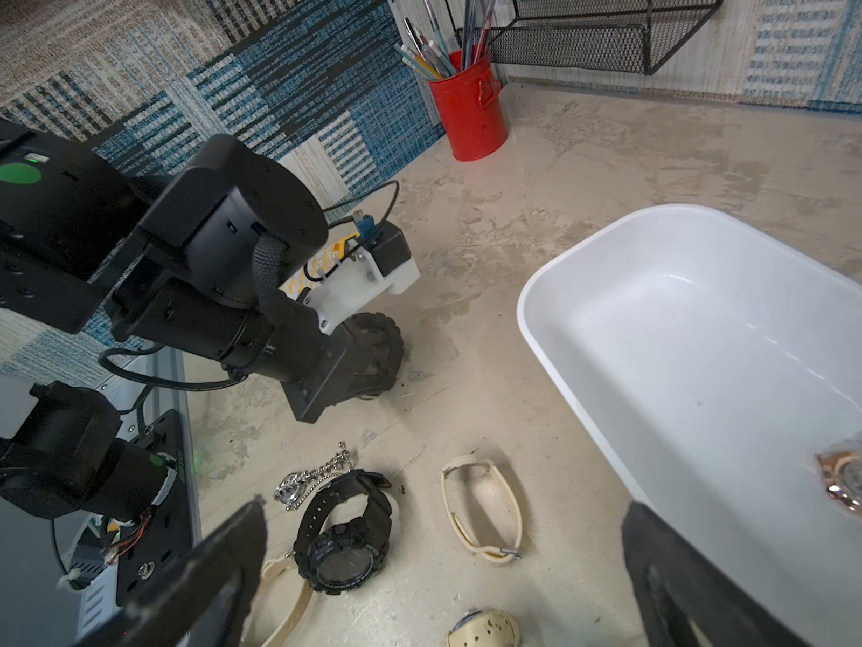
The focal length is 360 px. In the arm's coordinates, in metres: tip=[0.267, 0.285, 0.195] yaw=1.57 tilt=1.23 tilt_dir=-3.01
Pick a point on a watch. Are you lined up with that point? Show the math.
Watch: at (341, 556)
Going straight down, the gripper lands at: (552, 615)
Offset right in the picture ≈ -0.133 m
Offset up in the picture ≈ 0.031 m
Picture right, in the arm's axes = (cos(yaw), sin(yaw)) = (cos(1.57), sin(1.57)) = (0.001, 1.000)
Picture up, in the arm's axes = (-sin(yaw), cos(yaw)) = (-1.000, 0.001)
Move = offset right × picture right + offset up × picture up = -0.133 × (0.001, 1.000) + 0.031 × (-1.000, 0.001) = (-0.031, -0.133) m
Goal = tip + move = (0.267, 0.285) + (-0.031, -0.133) = (0.236, 0.152) m
Length of the move = √((-0.031)² + (-0.133)²) = 0.137 m
Lined up (within 0.02 m)? 0.137 ≥ 0.02, so no
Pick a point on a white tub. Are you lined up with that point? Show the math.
White tub: at (722, 358)
Going straight down, the gripper lands at: (552, 615)
Offset right in the picture ≈ 0.151 m
Offset up in the picture ≈ 0.137 m
Picture right, in the arm's axes = (cos(yaw), sin(yaw)) = (cos(1.57), sin(1.57)) = (0.001, 1.000)
Picture up, in the arm's axes = (-sin(yaw), cos(yaw)) = (-1.000, 0.001)
Move = offset right × picture right + offset up × picture up = 0.151 × (0.001, 1.000) + 0.137 × (-1.000, 0.001) = (-0.137, 0.151) m
Goal = tip + move = (0.267, 0.285) + (-0.137, 0.151) = (0.130, 0.436) m
Length of the move = √((-0.137)² + 0.151²) = 0.204 m
Lined up (within 0.02 m)? 0.204 ≥ 0.02, so no
